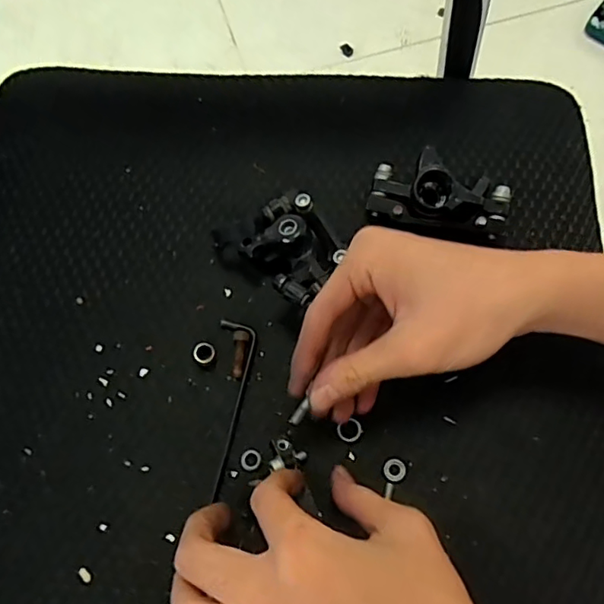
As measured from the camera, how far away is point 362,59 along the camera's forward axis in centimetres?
96.8

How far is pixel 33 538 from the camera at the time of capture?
303 mm

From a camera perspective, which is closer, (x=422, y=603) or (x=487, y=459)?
(x=422, y=603)

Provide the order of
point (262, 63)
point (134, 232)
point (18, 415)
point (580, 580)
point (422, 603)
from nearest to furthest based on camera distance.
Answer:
1. point (422, 603)
2. point (580, 580)
3. point (18, 415)
4. point (134, 232)
5. point (262, 63)

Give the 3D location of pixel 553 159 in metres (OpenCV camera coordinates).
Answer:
(0.168, -0.095, 0.369)

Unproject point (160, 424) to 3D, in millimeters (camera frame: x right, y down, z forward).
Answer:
(-84, 72, 326)

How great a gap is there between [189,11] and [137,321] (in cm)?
82.8

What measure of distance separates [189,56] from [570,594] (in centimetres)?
92.8

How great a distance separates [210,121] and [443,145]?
0.162 meters

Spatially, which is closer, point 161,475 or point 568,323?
point 568,323

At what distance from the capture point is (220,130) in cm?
38.3

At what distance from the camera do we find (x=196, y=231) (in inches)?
14.23

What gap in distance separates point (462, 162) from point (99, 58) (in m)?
0.793

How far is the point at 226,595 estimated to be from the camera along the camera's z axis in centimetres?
23.1

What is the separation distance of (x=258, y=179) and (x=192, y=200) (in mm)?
47

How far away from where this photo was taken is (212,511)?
0.279 meters

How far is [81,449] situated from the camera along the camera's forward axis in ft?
1.048

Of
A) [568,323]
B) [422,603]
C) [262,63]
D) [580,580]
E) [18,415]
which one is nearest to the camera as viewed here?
[422,603]

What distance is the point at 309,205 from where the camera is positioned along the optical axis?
0.344 meters

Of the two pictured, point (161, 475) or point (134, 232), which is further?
point (134, 232)

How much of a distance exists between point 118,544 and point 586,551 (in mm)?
252

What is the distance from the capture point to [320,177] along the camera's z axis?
371mm

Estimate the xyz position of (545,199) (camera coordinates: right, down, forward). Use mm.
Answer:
(159, -67, 359)
